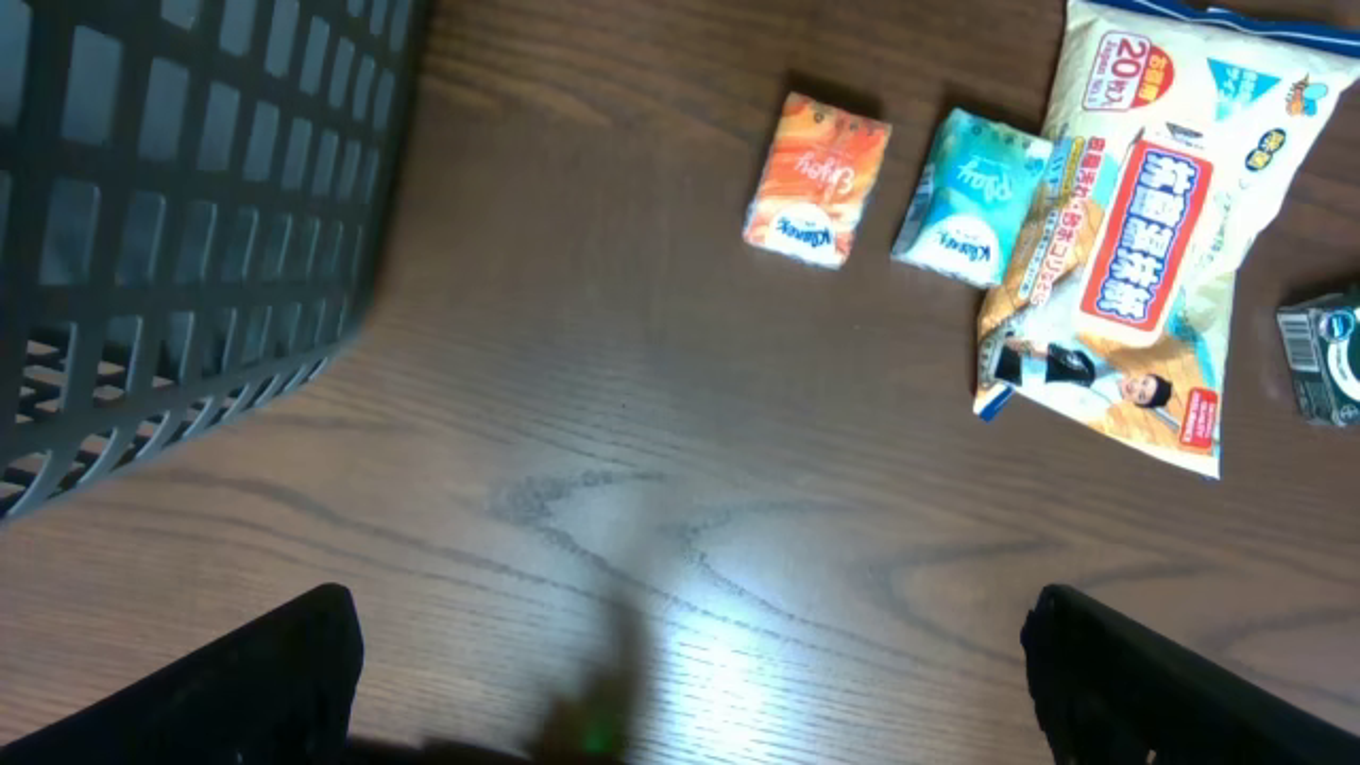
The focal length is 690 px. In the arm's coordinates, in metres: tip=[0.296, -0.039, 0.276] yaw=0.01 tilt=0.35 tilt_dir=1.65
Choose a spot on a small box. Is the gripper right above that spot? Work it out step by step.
Small box: pixel (1320, 321)
Where the gripper would land: (698, 390)
Offset right in the image: about 0.310 m
Offset up in the image: about 0.040 m
Image right, in the arm's axes = (cos(yaw), sin(yaw)) = (cos(0.01), sin(0.01)) = (1.000, 0.010)
Image up, in the arm's axes = (-sin(yaw), cos(yaw)) = (-0.010, 1.000)
Move = offset right * image right + offset up * image up = 0.310 * (1.000, 0.010) + 0.040 * (-0.010, 1.000) = (0.310, 0.043) m
New position = tip + move = (0.296, -0.039) + (0.310, 0.043) = (0.606, 0.004) m
Distance to move = sqrt(0.310^2 + 0.043^2) = 0.313 m
Lined up (within 0.02 m)? 0.313 >= 0.02, so no
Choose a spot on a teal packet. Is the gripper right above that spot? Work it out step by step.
Teal packet: pixel (989, 160)
Where the gripper would land: (698, 390)
Offset right in the image: about 0.137 m
Offset up in the image: about 0.116 m
Image right, in the arm's axes = (cos(yaw), sin(yaw)) = (cos(0.01), sin(0.01)) = (1.000, 0.010)
Image up, in the arm's axes = (-sin(yaw), cos(yaw)) = (-0.010, 1.000)
Move = offset right * image right + offset up * image up = 0.137 * (1.000, 0.010) + 0.116 * (-0.010, 1.000) = (0.136, 0.117) m
New position = tip + move = (0.296, -0.039) + (0.136, 0.117) = (0.432, 0.078) m
Distance to move = sqrt(0.136^2 + 0.117^2) = 0.179 m
Lined up (within 0.02 m)? 0.179 >= 0.02, so no
